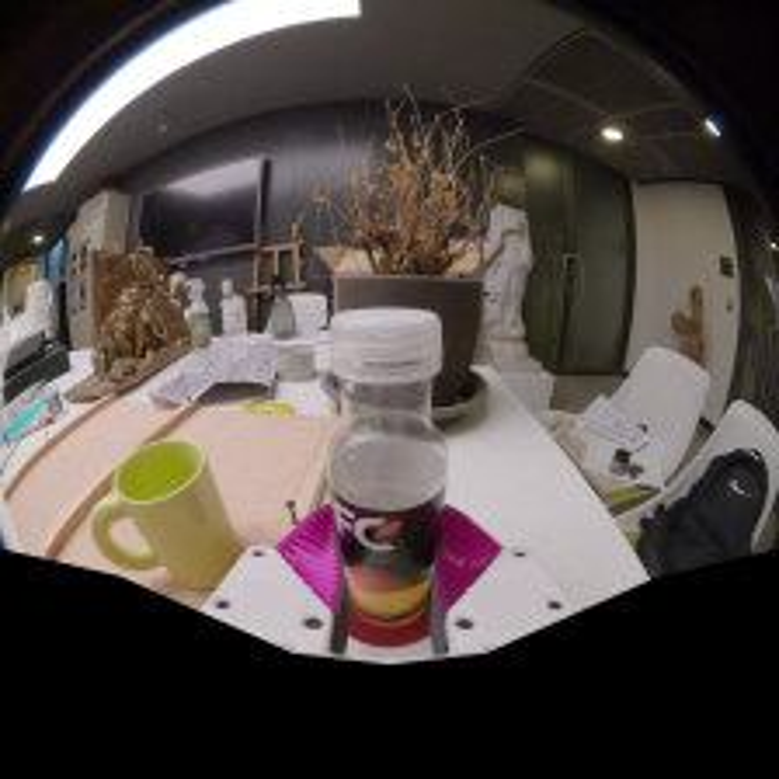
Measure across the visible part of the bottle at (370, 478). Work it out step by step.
Real size ~ 4.1 cm
Opposite edges: (328, 478), (443, 478)
Apparent size = 443 - 328 = 115 px
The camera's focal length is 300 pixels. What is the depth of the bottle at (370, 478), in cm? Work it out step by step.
Depth = focal length * real size / apparent size = 300 * 4.1 / 115 = 10.7 cm
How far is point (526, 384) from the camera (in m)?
1.998
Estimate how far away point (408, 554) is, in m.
0.109
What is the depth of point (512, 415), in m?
0.465
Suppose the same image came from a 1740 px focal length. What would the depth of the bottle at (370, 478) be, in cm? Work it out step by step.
Depth = focal length * real size / apparent size = 1740 * 4.1 / 115 = 62.0 cm
